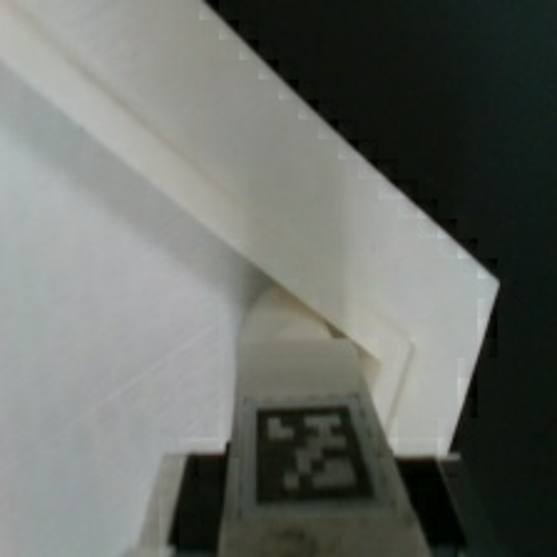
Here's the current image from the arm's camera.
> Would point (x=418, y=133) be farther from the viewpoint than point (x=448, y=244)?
yes
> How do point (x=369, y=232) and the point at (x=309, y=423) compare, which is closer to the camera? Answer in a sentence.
Weighing point (x=369, y=232) against the point at (x=309, y=423) for camera distance, the nearer is the point at (x=309, y=423).
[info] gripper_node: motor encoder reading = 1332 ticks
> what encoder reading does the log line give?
1332 ticks
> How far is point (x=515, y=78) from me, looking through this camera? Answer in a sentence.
From the look of it, point (x=515, y=78) is 13.9 cm from the camera.
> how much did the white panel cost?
can't tell from a photo
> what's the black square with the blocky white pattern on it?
a fiducial marker tag
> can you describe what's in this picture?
a blurry close-up of a pale gripper with a black and white square marker on it, up against a white angular panel with a raised edge, with a dark area off to the right.
